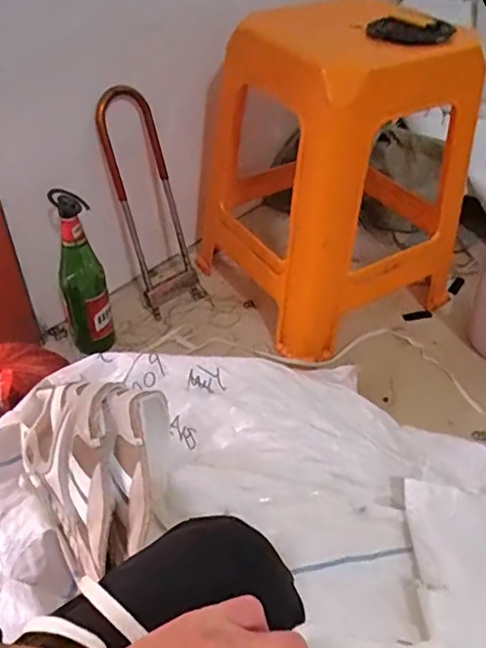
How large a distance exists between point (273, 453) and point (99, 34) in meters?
0.640

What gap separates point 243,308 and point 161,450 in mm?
424

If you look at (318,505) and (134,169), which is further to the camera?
(134,169)

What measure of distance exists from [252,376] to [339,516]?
207 mm

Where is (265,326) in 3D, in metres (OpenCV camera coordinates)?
(0.040, 0.004, 1.025)

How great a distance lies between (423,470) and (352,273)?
1.040 feet

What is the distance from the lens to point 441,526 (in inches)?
26.21

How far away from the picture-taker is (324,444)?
72.5 centimetres

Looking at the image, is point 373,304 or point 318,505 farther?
point 373,304

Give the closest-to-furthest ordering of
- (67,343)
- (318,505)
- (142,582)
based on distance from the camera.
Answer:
(142,582)
(318,505)
(67,343)

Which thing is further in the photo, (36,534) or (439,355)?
(439,355)

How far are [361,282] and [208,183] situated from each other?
1.205ft

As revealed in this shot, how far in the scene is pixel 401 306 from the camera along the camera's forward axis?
1.073 m

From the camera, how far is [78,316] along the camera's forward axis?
0.922 meters

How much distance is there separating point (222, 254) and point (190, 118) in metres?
0.353

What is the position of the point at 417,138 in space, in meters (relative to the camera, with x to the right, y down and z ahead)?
(0.373, -0.397, 1.230)

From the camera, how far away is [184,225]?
1382mm

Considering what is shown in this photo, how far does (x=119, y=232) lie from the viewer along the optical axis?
1.130m

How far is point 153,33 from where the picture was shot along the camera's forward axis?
951 mm

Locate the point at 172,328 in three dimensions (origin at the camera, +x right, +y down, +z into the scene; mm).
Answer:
(-122, 8, 978)

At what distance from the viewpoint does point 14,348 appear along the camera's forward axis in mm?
827

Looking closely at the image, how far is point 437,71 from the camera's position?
2.500 feet

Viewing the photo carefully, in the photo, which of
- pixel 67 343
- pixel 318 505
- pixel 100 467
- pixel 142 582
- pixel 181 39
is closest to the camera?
pixel 142 582
